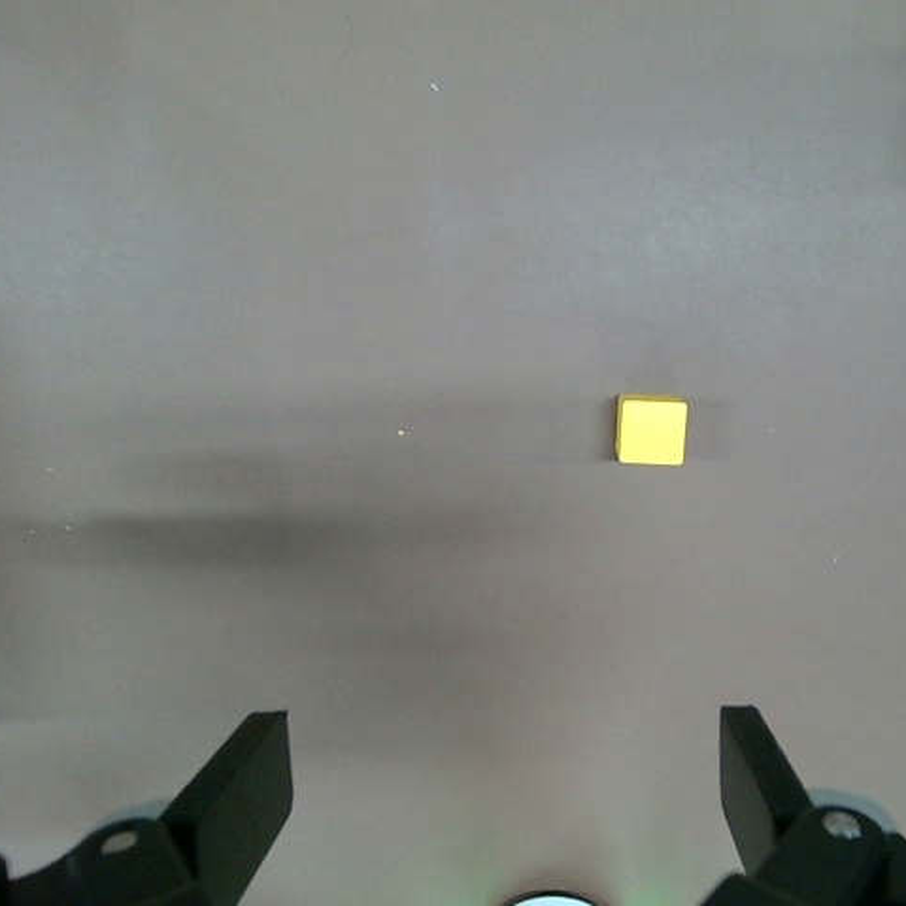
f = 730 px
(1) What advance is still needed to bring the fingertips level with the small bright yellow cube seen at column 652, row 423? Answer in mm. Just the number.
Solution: 408
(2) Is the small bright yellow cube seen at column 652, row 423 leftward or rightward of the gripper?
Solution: right
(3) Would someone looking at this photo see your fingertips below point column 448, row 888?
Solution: no
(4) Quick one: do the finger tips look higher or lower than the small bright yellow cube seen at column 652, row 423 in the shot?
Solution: lower
